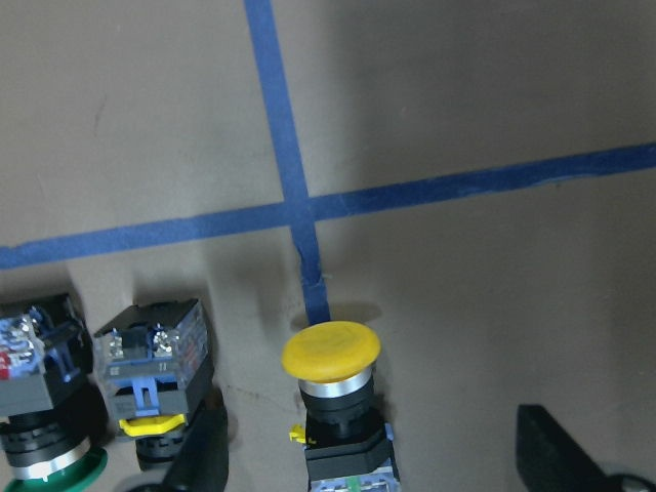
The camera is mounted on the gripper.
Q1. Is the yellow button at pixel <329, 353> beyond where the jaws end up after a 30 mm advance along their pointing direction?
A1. no

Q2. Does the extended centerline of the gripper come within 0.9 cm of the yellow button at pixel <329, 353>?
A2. no

